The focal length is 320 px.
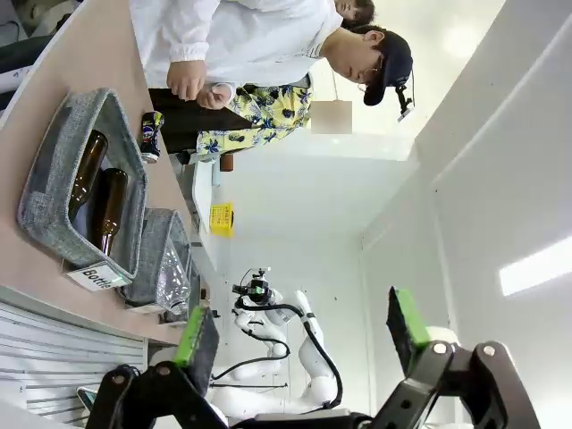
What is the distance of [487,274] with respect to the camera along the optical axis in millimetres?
1920

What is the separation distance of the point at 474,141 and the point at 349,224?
6.500 feet

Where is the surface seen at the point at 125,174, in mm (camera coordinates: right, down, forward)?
(-300, -83, 553)

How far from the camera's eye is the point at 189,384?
0.286 feet

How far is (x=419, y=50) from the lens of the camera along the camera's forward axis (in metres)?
2.121

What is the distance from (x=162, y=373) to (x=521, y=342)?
2.173m

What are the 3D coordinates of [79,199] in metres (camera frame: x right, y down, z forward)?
(-0.270, -0.026, 0.366)

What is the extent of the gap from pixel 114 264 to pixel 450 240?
2.477 meters

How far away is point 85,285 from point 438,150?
2706mm

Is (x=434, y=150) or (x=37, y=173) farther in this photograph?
(x=434, y=150)

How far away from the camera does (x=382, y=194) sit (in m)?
3.318

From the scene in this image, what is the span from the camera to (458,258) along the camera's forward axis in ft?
7.355

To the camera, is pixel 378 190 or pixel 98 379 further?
pixel 378 190

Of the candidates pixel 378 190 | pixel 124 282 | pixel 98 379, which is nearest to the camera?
pixel 124 282

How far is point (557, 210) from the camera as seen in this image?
4.414ft

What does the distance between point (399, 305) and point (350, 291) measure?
357.8 cm

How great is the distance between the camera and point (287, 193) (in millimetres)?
3316

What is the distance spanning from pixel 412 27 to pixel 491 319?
7.019 ft

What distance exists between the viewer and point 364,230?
383.0 cm

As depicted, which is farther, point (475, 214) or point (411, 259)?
point (411, 259)

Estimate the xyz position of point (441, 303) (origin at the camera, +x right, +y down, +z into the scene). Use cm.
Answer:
(128.3, 69.6, 241.7)

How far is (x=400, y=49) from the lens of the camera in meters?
0.806

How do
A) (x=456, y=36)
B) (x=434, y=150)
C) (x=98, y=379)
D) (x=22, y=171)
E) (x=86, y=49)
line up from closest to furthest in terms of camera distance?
1. (x=22, y=171)
2. (x=86, y=49)
3. (x=98, y=379)
4. (x=456, y=36)
5. (x=434, y=150)
